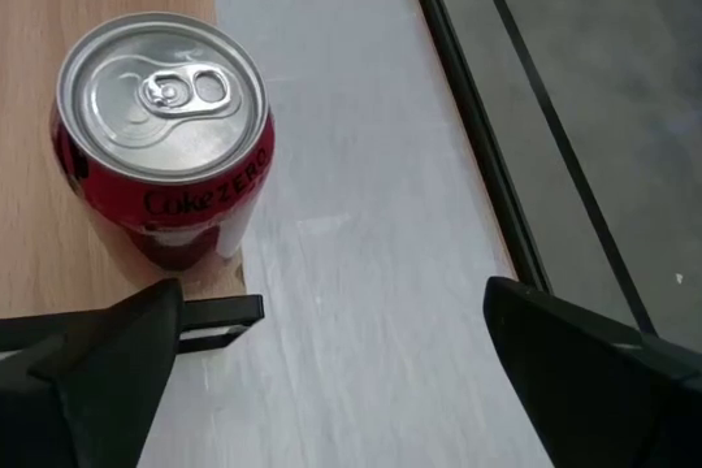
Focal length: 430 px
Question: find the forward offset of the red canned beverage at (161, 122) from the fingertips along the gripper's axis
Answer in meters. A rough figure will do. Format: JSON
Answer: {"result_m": 0.02}

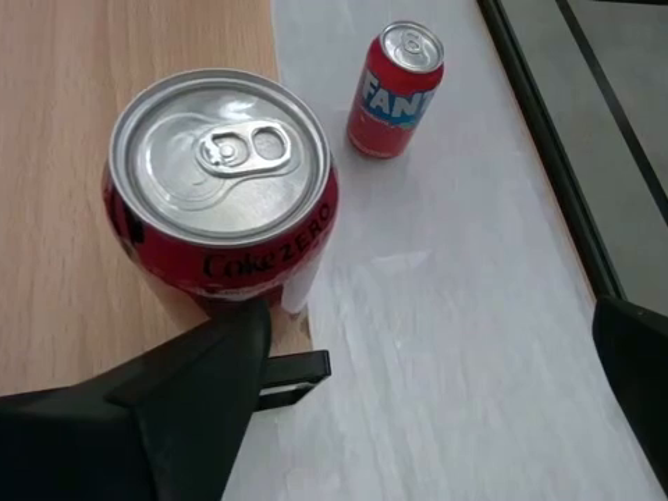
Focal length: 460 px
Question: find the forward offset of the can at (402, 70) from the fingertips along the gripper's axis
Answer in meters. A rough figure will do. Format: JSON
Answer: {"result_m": 0.29}

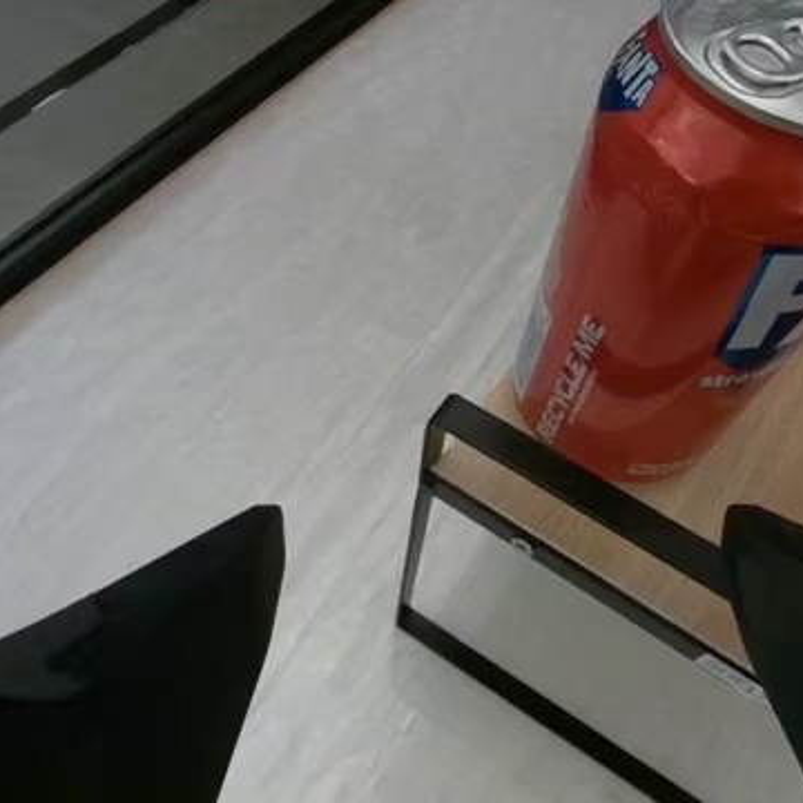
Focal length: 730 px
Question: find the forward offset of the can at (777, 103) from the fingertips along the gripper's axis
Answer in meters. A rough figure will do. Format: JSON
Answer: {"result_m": 0.03}

